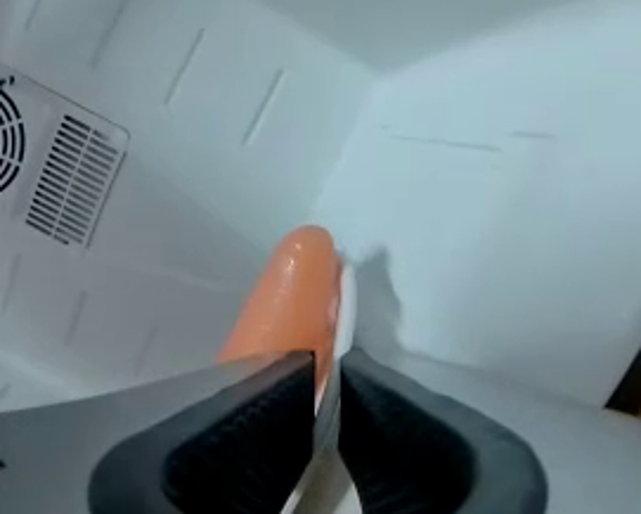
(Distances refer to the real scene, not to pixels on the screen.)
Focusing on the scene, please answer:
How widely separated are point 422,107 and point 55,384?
13.92 inches

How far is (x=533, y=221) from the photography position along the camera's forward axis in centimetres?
8.8

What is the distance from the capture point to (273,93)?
0.741 ft

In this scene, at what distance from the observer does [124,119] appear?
21.5 centimetres

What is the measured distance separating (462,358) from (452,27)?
0.131 metres

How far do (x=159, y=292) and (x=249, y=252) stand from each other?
7.6 cm

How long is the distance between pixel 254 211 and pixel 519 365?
0.677 ft

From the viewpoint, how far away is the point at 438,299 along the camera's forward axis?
0.116 meters

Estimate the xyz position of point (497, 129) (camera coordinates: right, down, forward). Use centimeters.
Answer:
(6.1, -4.1, 10.8)

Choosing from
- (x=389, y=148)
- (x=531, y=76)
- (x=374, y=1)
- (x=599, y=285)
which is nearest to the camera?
(x=599, y=285)

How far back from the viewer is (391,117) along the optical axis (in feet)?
0.635

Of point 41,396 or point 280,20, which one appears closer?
point 280,20

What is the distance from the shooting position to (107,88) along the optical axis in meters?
0.205

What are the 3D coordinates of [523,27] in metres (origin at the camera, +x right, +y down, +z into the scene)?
(0.074, -0.079, 0.099)

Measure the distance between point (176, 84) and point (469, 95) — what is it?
0.188 m

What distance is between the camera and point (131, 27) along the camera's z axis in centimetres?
19.2

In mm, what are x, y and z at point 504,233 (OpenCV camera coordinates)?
(53, -5, 96)

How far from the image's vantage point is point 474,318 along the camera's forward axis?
0.099 metres

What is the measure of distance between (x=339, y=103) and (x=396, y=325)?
165 mm

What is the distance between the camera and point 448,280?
11.4 centimetres

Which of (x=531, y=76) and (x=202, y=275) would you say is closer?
(x=531, y=76)

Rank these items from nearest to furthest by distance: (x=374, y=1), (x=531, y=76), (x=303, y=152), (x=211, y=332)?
(x=531, y=76) < (x=374, y=1) < (x=303, y=152) < (x=211, y=332)

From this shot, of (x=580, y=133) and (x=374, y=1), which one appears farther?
(x=374, y=1)
